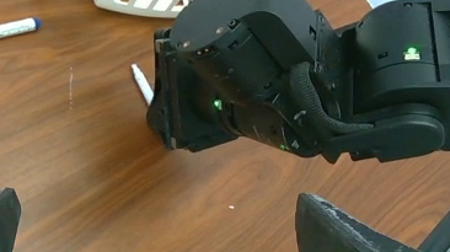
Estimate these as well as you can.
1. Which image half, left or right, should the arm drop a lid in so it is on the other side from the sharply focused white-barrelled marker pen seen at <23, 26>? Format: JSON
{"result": "right"}
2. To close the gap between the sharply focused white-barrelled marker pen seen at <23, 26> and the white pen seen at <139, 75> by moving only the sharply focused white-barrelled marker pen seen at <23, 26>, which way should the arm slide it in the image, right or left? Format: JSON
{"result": "right"}
